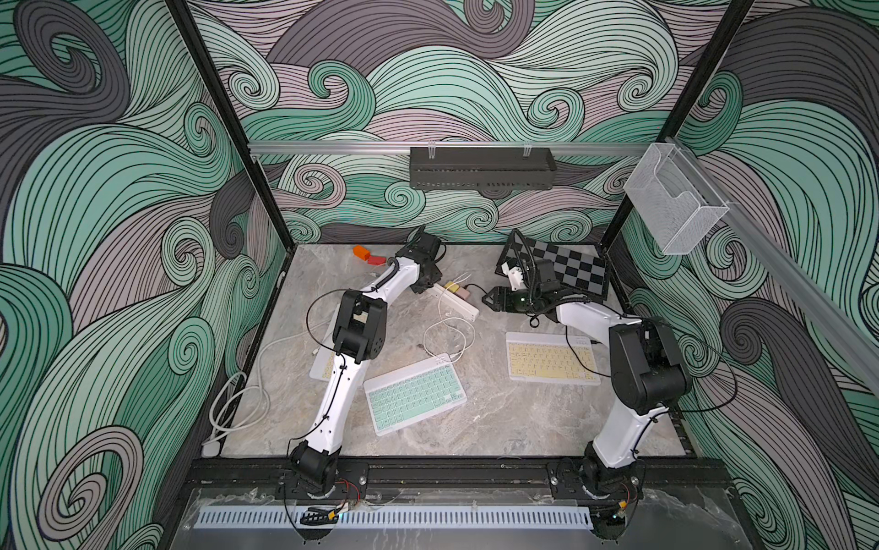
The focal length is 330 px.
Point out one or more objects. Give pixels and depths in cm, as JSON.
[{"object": "white slotted cable duct", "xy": [207, 517], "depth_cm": 70.9}, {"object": "black checkered board", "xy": [583, 271], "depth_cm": 110.9}, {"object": "black base rail", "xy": [463, 474], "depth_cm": 77.0}, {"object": "white power strip cord", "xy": [210, 449], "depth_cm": 79.4}]
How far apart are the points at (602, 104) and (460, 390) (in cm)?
85.7
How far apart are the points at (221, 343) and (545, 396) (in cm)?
87.3
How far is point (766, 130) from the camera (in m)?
0.68
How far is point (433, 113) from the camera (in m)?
0.91
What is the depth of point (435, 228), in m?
1.21
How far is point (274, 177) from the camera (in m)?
1.07
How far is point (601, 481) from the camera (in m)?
0.66
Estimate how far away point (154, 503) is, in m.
0.67
